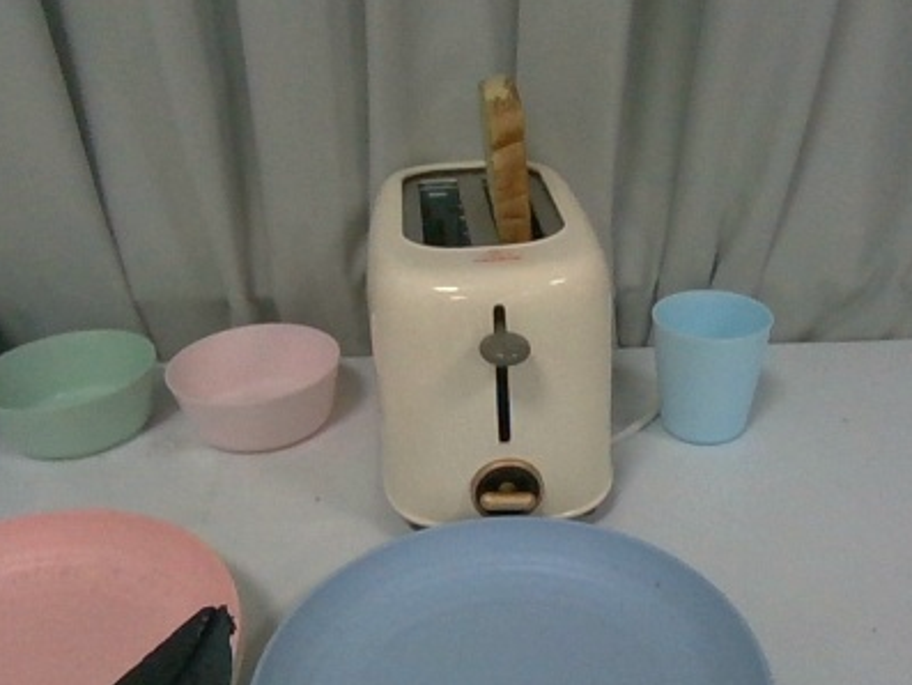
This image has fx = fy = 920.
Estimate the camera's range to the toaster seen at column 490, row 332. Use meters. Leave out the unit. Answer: 0.448
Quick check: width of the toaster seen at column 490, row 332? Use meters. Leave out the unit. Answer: 0.124
